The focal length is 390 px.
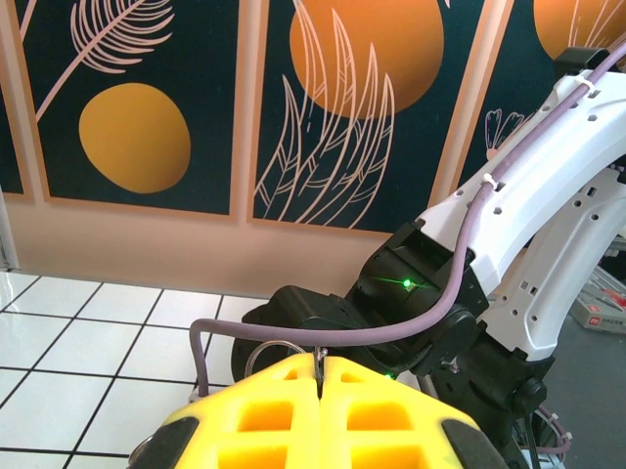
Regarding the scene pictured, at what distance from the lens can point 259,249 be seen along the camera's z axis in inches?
28.44

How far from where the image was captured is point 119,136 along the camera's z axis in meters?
0.624

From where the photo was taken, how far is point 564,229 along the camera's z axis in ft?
1.182

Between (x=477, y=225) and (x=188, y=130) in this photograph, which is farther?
(x=188, y=130)

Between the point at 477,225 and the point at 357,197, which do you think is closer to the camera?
the point at 477,225

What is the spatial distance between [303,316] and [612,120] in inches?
9.90

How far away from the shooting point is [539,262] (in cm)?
38.0

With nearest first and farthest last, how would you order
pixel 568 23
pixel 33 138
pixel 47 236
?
pixel 568 23
pixel 33 138
pixel 47 236

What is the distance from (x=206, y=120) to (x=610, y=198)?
0.537 m

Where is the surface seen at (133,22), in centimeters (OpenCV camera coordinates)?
(-25.7, -30.9, 55.3)

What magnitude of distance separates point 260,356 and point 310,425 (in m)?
0.182

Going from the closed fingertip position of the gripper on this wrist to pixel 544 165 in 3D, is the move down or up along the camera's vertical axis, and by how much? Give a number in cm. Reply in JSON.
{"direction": "up", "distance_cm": 8.4}

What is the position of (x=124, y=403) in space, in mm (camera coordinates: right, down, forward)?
(-218, 194, 447)

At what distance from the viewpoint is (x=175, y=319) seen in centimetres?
58.9

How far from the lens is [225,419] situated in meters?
0.065

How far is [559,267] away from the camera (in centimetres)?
36.6

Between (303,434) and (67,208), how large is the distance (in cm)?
75.3

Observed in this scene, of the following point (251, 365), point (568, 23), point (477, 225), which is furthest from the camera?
point (568, 23)

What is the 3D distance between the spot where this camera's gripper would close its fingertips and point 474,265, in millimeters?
193

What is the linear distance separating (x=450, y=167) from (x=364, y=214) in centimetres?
16.8

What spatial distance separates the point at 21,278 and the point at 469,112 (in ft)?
2.559

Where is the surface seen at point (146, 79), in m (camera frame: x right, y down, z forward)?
(-0.253, -0.241, 0.588)

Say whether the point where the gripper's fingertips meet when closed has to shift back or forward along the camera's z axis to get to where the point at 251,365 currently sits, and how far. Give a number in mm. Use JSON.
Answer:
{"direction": "forward", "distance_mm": 146}

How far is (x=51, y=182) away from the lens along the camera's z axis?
653mm

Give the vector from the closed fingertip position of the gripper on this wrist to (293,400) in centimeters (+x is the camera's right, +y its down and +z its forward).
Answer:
(-0.5, -0.4, -2.3)

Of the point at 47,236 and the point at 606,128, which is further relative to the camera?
the point at 47,236

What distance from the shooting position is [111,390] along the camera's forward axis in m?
0.461
